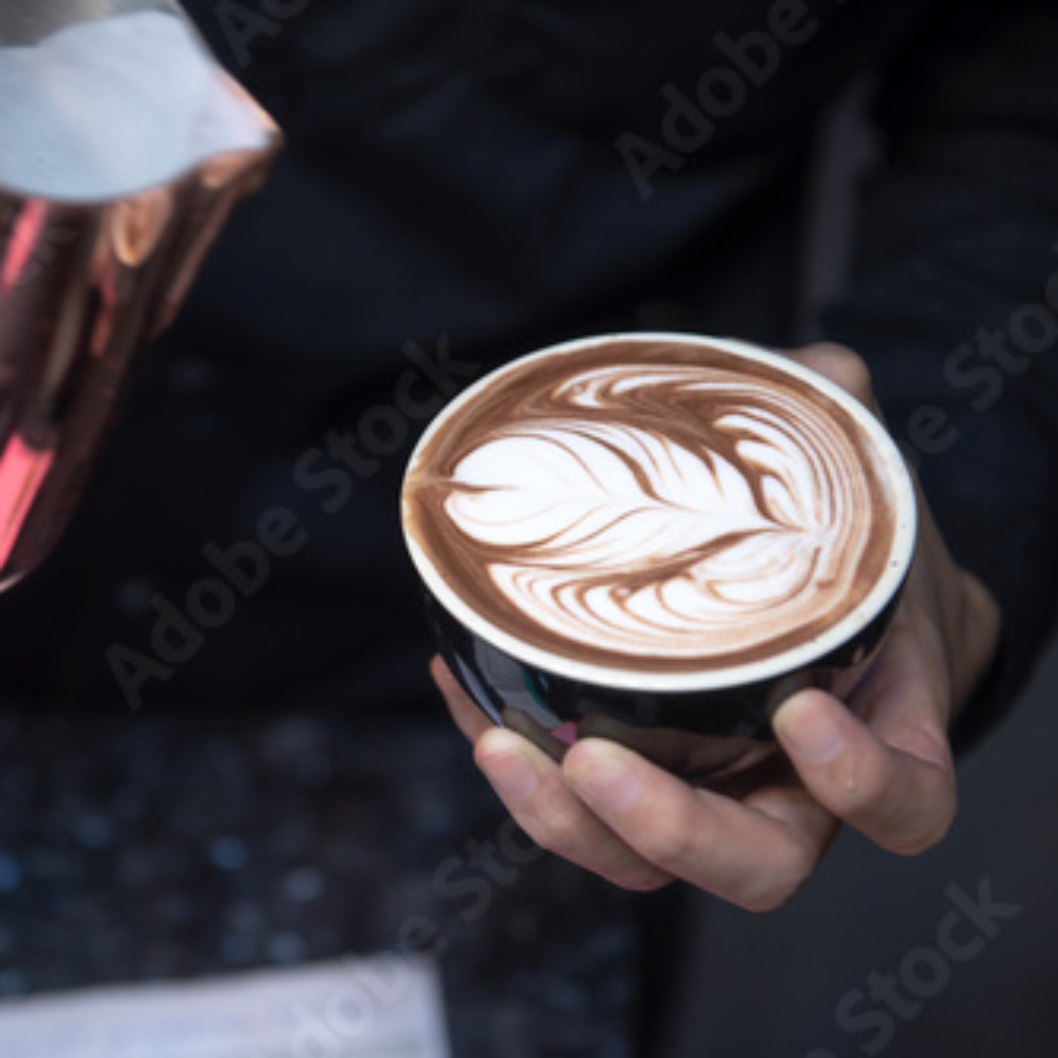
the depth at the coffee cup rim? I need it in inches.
16.5 inches
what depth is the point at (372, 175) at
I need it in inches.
24.0 inches
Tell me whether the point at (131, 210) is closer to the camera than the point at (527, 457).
yes
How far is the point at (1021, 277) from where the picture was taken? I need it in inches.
23.8 inches
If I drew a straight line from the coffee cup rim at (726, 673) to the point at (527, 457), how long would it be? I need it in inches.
3.5 inches
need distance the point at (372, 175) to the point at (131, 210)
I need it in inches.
8.9 inches
